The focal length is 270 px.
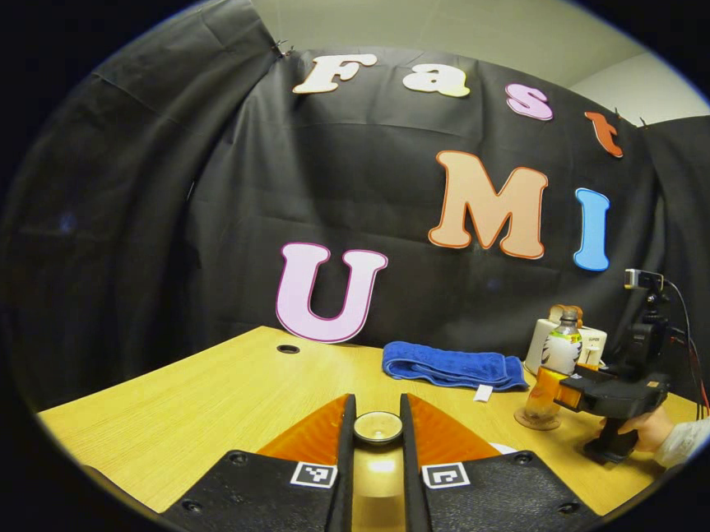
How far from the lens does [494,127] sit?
1.923 ft

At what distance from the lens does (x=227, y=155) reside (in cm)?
66.0

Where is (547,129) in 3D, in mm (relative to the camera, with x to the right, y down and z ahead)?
(580, -504, 551)

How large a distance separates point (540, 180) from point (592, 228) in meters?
0.226

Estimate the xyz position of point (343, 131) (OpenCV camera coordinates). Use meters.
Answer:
(-0.042, -0.433, 0.661)

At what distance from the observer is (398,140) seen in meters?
0.641

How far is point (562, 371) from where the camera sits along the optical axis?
0.255 metres

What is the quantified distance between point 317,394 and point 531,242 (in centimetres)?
61.5

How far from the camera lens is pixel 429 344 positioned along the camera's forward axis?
0.627m

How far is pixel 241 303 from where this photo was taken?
673 mm

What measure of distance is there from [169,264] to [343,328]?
0.498 metres

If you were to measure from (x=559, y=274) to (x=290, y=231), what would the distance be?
0.725 meters

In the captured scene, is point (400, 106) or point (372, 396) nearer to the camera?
point (372, 396)

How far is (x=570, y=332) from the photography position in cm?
27.2

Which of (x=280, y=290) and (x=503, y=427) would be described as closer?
(x=503, y=427)

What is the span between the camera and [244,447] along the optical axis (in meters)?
0.195

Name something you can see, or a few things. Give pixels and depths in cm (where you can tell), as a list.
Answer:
- table [200, 399]: 26.5 cm
- water bottle [554, 366]
- coaster [534, 422]: 26.9 cm
- teacup lid [378, 427]
- toaster [593, 345]: 35.3 cm
- blue towel [451, 366]: 48.4 cm

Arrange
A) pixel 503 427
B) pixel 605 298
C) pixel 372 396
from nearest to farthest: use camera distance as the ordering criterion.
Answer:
pixel 503 427 < pixel 372 396 < pixel 605 298
